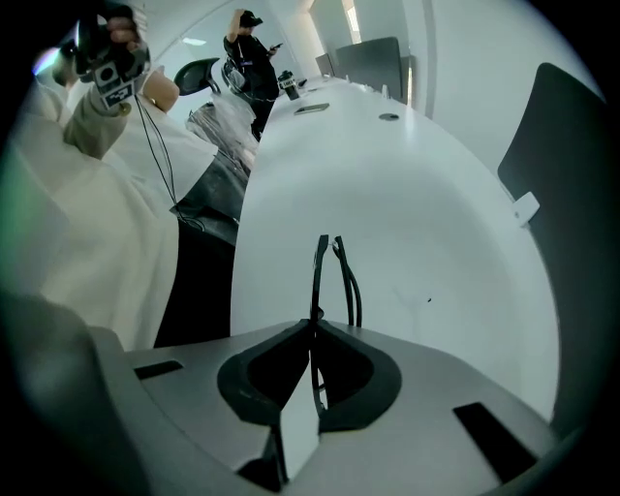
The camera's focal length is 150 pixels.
Operator: What's the depth to the white table at pixel (426, 183)?
(A) 21 cm (B) 88 cm (C) 179 cm (D) 43 cm
Robot: A
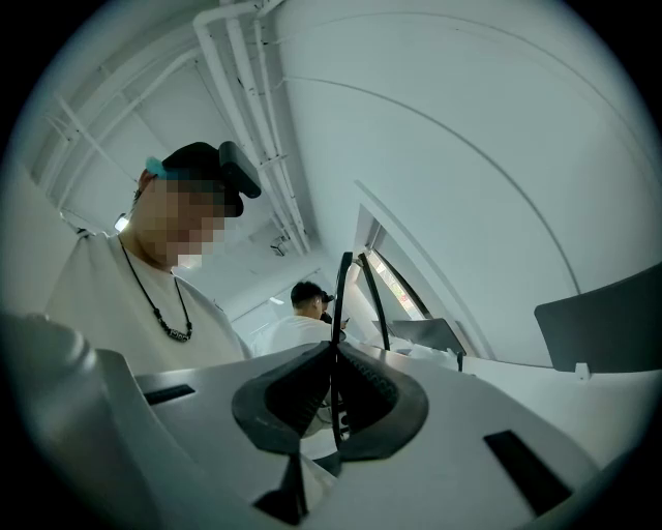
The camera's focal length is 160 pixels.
Operator: What's the depth to pixel (414, 216)?
(A) 130 cm (B) 62 cm (C) 273 cm
Robot: B
